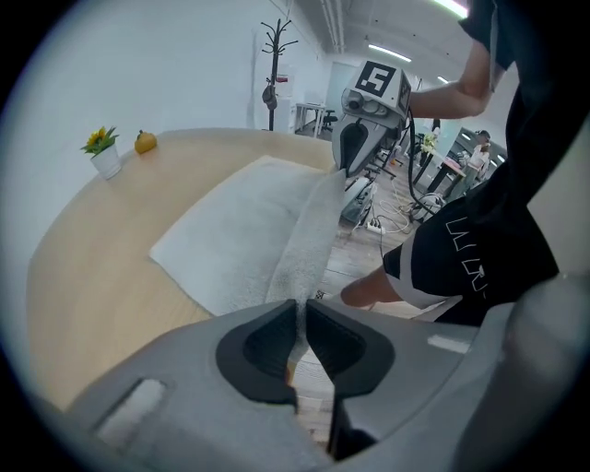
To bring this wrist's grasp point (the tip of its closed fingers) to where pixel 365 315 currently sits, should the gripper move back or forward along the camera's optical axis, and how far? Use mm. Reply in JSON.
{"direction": "back", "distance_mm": 39}

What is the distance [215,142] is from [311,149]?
12.30 inches

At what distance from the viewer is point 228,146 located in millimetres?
348

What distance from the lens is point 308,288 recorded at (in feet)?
0.383

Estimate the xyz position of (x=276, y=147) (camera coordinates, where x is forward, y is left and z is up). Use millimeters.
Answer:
(356, 62, 234)

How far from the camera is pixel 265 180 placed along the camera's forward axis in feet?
0.779

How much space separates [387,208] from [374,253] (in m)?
0.801

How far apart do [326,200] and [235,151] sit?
0.299 m

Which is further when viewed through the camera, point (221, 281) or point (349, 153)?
point (349, 153)

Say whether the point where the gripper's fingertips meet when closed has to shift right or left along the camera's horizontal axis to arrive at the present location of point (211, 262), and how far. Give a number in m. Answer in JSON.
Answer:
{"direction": "left", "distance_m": 0.101}

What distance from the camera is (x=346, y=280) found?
0.958 m

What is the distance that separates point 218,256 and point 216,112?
139.9cm

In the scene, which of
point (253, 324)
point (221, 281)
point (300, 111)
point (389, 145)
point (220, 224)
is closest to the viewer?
point (253, 324)

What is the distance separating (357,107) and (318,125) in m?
3.676

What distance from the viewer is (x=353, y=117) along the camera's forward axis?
19.1cm

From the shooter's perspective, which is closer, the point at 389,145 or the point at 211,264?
the point at 211,264

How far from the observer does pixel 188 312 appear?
10.0 centimetres

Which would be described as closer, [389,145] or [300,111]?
[389,145]

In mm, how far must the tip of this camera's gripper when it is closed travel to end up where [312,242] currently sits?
51

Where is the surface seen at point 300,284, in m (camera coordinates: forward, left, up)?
(0.118, -0.003, -0.047)

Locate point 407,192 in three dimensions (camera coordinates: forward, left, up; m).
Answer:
(2.008, -1.884, 0.669)

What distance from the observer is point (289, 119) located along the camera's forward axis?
1.761m

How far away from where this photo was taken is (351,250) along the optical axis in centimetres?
112.5

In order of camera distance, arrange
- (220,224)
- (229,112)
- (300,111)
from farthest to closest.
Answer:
(300,111), (229,112), (220,224)

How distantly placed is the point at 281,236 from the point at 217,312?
106mm

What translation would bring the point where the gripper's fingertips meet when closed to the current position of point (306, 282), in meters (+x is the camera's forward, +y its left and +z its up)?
(0.009, 0.000, 0.008)

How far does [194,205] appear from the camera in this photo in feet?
0.602
